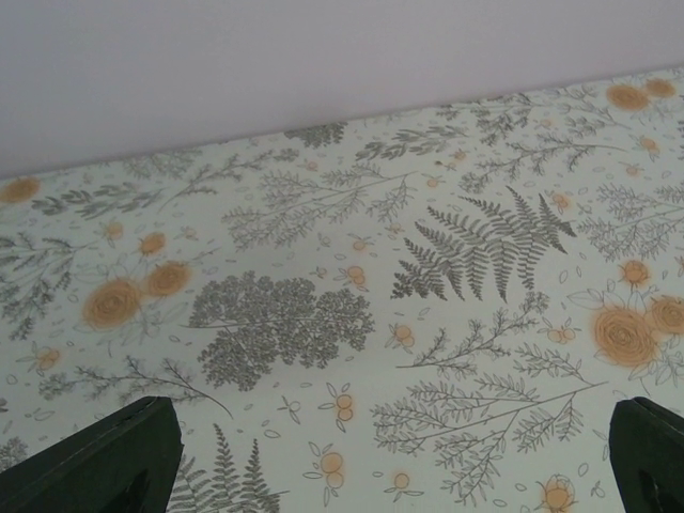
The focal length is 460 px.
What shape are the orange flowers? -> Roughly round
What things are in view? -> Patterned surface, plain wall, two dark gripper fingers
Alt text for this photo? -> Botanical-patterned surface below a plain wall
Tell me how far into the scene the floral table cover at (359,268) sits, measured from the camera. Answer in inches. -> 13.8 inches
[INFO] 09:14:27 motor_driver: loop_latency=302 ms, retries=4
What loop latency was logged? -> The logged loop latency was 302 ms.
